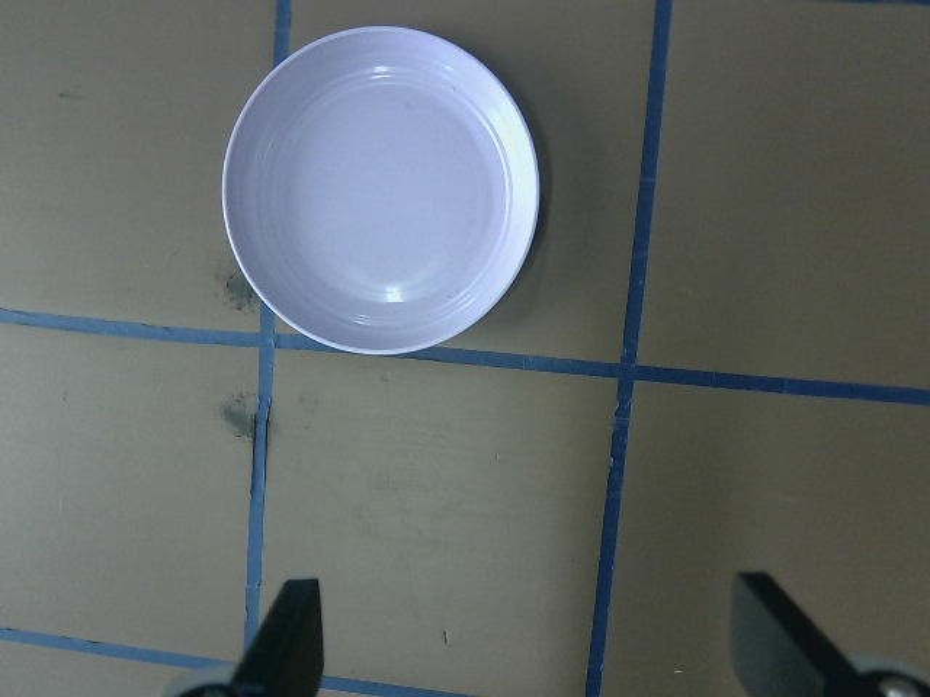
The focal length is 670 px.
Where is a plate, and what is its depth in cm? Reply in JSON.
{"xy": [382, 173], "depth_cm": 43.2}
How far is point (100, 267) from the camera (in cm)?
46.0
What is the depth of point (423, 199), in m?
0.43
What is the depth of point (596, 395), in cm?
43.2
